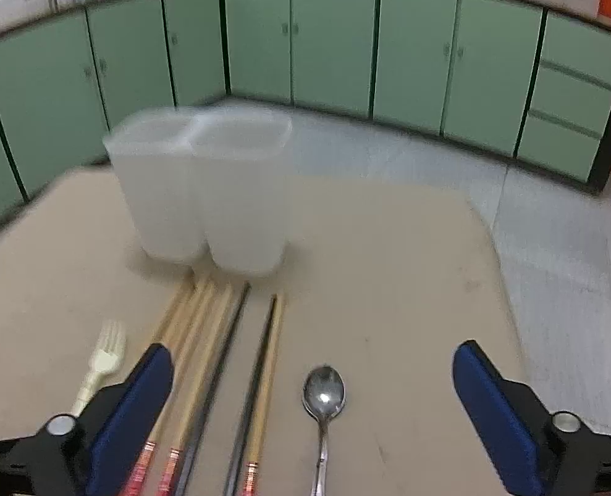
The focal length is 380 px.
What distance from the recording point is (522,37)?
46.73 inches

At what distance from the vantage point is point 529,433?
6.4cm

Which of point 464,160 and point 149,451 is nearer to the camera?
point 149,451

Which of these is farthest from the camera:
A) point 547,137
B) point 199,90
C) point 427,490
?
point 199,90

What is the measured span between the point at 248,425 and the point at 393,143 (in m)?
1.66

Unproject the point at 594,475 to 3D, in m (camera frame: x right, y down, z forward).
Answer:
(0.055, 0.044, 0.046)

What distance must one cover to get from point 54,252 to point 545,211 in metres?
1.57

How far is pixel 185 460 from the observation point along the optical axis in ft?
0.68

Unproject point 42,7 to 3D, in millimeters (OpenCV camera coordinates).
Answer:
(-1372, -1228, 1298)

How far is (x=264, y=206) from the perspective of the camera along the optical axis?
0.28 metres

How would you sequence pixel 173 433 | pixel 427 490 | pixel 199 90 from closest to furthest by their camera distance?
pixel 427 490 < pixel 173 433 < pixel 199 90

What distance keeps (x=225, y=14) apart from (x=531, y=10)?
5.350ft

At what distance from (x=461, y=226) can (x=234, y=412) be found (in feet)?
0.98

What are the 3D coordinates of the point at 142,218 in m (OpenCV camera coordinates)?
(-0.145, -0.025, 0.314)

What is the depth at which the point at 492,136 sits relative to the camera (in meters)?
1.53

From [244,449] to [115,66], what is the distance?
174.4cm

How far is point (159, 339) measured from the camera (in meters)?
0.28

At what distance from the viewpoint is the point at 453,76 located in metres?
1.47

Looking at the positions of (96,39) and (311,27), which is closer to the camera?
(96,39)

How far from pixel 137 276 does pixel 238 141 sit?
0.521 feet

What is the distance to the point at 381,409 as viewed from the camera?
236 millimetres

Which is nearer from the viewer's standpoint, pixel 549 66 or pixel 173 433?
pixel 173 433

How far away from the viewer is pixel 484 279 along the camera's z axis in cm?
32.7
